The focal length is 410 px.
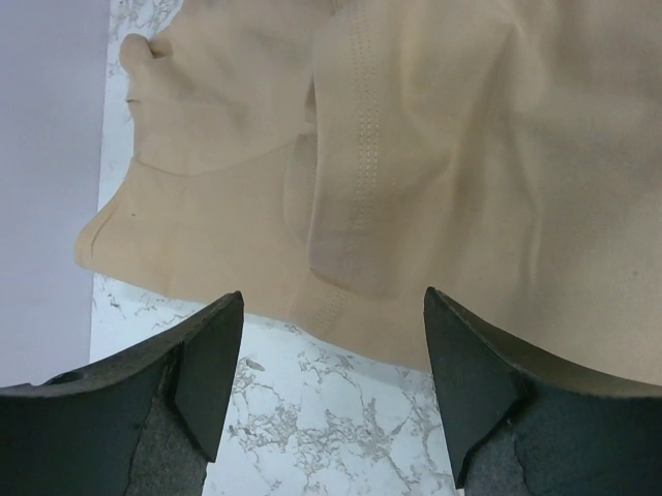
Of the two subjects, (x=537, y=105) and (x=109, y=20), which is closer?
(x=537, y=105)

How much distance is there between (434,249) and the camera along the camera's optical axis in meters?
0.191

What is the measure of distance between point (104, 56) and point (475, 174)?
0.438 m

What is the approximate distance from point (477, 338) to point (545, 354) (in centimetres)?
1.5

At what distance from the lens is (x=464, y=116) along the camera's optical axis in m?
0.180

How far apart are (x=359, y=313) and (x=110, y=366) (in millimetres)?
144

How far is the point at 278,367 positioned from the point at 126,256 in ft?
0.516

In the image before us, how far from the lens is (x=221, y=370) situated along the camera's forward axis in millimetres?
122

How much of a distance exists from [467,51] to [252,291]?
18.0cm

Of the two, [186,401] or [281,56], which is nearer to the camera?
[186,401]

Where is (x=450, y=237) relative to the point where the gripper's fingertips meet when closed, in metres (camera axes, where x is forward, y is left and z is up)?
(0.036, -0.054, 0.024)

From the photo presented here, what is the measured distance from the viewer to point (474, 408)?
3.79 inches

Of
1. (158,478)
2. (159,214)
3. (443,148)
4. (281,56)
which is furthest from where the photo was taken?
(159,214)

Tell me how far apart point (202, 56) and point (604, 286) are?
0.296 meters

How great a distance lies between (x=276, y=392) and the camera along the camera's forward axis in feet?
0.872

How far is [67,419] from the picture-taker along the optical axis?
53mm

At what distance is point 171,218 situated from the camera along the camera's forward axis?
313mm

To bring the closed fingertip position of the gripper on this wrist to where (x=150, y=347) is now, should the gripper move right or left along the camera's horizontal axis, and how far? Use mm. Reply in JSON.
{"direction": "left", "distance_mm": 41}

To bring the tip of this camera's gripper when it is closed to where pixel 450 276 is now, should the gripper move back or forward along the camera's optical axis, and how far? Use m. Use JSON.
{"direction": "forward", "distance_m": 0.038}

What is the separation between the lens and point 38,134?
1.277ft

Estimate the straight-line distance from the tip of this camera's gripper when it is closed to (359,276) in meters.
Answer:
0.064

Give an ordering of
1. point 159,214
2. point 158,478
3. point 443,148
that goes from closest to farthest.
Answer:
point 158,478 → point 443,148 → point 159,214

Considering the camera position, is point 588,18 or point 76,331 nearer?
point 588,18

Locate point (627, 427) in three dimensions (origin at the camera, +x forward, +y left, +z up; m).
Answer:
(0.049, -0.035, -0.022)

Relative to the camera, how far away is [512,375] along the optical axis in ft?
0.247

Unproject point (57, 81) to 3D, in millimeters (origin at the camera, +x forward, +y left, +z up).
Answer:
(398, 278, 168)

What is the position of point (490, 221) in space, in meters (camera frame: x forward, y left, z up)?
(0.175, -0.067, 0.012)
